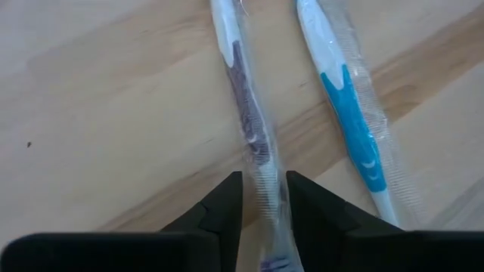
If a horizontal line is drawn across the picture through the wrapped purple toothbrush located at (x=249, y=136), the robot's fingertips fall below it.
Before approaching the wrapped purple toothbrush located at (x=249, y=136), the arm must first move 0.7 cm to the left and 1.7 cm up.
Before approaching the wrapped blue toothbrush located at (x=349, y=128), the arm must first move 3.9 cm to the right and 2.1 cm up.
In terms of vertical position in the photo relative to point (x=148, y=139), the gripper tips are further down.
